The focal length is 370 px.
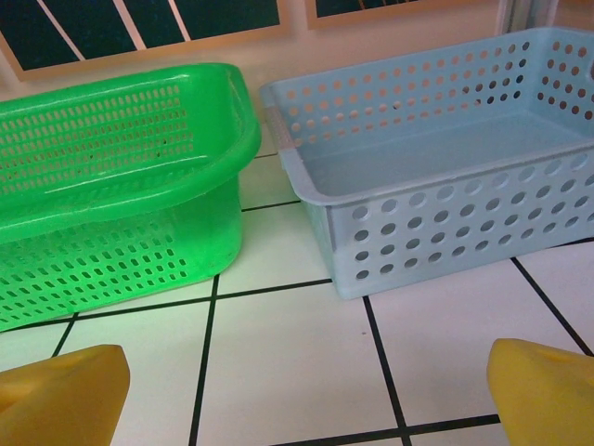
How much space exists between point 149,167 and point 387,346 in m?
0.32

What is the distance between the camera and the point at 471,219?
0.642 ft

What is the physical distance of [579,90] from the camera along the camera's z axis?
33.3cm

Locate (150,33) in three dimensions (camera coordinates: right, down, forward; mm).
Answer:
(-166, -219, 413)

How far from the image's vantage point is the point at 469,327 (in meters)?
0.20

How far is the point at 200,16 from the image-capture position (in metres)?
0.41

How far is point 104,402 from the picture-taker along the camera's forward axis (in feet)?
0.28

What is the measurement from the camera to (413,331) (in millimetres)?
206

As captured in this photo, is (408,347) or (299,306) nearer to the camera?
(408,347)

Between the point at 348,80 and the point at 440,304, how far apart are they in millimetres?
218

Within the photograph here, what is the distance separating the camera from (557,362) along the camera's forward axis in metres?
0.07

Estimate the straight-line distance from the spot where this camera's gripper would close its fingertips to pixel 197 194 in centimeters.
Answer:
11.4

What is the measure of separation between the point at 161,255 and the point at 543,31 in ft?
1.31

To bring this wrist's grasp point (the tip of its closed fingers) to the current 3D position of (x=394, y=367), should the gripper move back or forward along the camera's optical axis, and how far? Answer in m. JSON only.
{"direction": "forward", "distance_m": 0.098}

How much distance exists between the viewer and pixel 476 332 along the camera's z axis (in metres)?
0.20

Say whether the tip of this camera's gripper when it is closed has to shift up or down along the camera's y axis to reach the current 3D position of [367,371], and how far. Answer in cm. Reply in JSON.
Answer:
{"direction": "down", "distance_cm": 4.1}

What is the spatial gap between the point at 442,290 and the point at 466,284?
0.02 m

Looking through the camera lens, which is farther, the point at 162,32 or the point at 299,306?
the point at 162,32

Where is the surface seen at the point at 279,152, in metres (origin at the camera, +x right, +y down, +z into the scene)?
(-0.010, -0.044, 0.219)

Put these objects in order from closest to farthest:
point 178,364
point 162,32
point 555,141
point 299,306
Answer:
point 178,364
point 299,306
point 555,141
point 162,32

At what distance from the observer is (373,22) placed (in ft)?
1.38

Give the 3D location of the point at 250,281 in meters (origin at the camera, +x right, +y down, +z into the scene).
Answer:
(-0.032, 0.038, 0.256)

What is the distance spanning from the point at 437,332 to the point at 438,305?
0.02 m

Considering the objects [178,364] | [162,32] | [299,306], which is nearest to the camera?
[178,364]

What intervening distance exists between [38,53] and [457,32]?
19.22 inches

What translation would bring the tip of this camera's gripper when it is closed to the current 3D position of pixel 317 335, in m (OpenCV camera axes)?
(0.010, 0.029, 0.120)

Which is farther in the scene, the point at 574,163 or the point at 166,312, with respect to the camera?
the point at 166,312
